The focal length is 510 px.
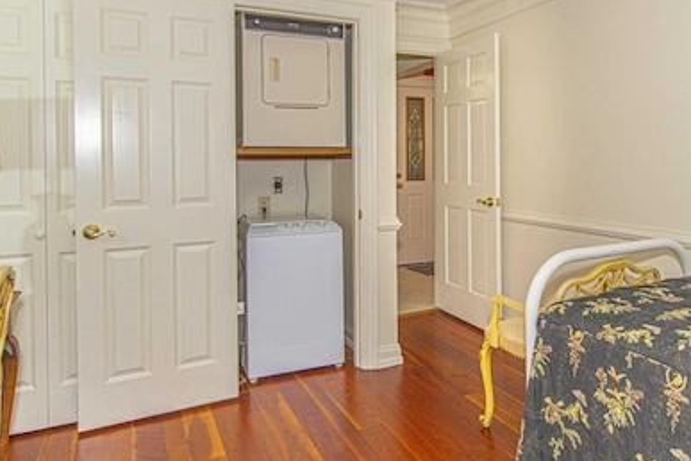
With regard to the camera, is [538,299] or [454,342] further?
[454,342]

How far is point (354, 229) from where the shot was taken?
3.23 meters

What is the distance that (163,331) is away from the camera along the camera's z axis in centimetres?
275

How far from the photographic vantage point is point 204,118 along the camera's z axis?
2697 mm

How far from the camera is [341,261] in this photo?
3297 millimetres

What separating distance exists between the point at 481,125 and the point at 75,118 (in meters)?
2.52

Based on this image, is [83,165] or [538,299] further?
[83,165]

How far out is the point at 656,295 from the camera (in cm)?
183

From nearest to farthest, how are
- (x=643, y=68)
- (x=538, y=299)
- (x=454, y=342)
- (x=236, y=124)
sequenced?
(x=538, y=299)
(x=643, y=68)
(x=236, y=124)
(x=454, y=342)

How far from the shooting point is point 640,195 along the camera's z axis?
2.59 m

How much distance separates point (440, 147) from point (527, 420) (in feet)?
8.85

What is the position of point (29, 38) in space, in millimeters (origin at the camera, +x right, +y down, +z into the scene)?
(-1469, -911, 2481)

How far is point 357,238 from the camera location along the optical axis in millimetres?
3202

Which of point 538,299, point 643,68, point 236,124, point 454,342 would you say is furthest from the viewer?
point 454,342

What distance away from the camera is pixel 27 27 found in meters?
2.47

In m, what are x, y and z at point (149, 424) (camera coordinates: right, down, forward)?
(-0.93, 0.92, 2.71)

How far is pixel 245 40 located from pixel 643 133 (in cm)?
229

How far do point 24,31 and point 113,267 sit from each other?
3.86 ft

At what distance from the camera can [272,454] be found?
2.38 meters

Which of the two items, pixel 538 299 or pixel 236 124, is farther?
pixel 236 124

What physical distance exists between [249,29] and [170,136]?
0.86m

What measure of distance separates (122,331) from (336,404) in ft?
3.69

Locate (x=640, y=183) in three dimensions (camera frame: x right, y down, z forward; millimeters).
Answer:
(1570, -252, 2578)
